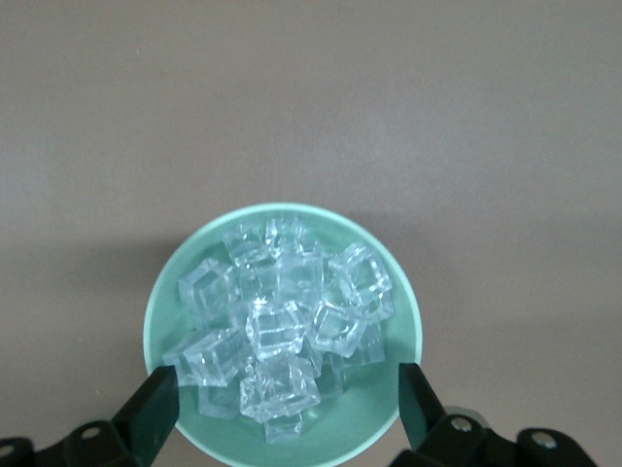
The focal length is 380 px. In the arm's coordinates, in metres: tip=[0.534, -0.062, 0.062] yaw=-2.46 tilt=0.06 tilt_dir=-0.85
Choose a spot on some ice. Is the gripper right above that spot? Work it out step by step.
Ice: pixel (282, 336)
Going straight down, the gripper lands at: (291, 348)
Offset right in the picture ≈ -0.005 m
Offset up in the picture ≈ 0.007 m
Picture right, in the arm's axes = (cos(yaw), sin(yaw)) = (cos(-2.46), sin(-2.46)) = (-0.777, -0.630)
Picture up, in the arm's axes = (-sin(yaw), cos(yaw)) = (0.630, -0.777)
Move = offset right * picture right + offset up * picture up = -0.005 * (-0.777, -0.630) + 0.007 * (0.630, -0.777) = (0.008, -0.002) m
Target = tip + move = (0.534, -0.062) + (0.008, -0.002) = (0.542, -0.064) m
Distance to move = sqrt(0.008^2 + (-0.002)^2) = 0.008 m
Lined up (within 0.02 m)? 0.008 < 0.02, so yes
